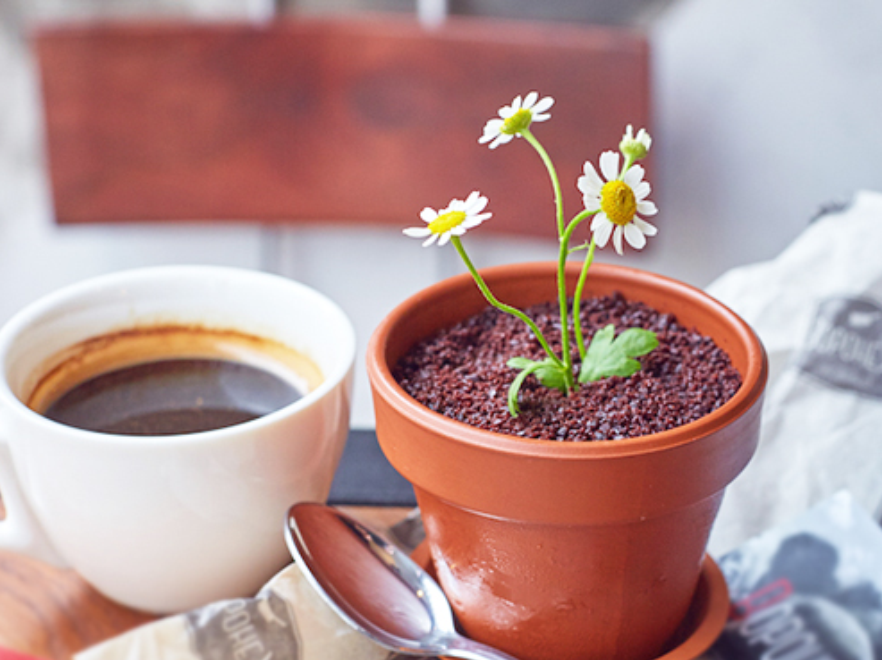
What would the coffee crema at pixel 170,381 measure tip to tip? Answer in millimetres. Leave out the unit. 77
How long is the clay pot rim at pixel 548,444, measured along its longest visible side? Answer in millimetres. Leave out the unit. 89
Distance of the coffee crema at pixel 170,381 from the lens? Answer in millimetres. Leave out the unit. 413
